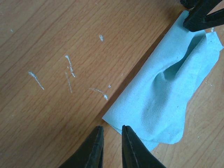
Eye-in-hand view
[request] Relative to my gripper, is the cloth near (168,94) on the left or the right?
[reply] Right, that's it.
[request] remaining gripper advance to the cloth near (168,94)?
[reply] Roughly 3.2 centimetres.
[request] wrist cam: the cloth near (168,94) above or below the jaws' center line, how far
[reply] Move 1.4 centimetres up.
